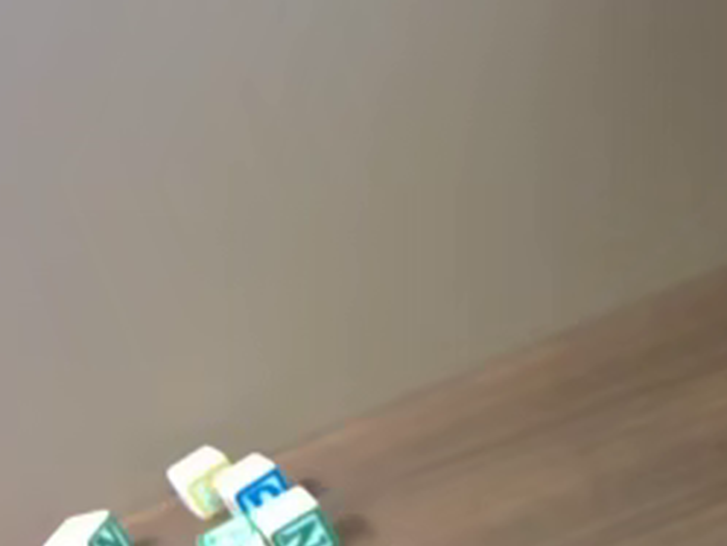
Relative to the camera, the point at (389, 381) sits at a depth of 64.3 cm.
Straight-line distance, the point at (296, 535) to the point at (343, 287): 18.0 cm.
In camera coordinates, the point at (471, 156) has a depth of 60.0 cm.
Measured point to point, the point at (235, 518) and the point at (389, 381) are 13.6 cm apart.
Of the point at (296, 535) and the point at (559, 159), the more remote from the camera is the point at (559, 159).
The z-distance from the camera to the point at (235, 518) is 57.0 cm.
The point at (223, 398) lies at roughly 64.1 cm from the camera.
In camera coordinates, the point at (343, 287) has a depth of 62.2 cm.
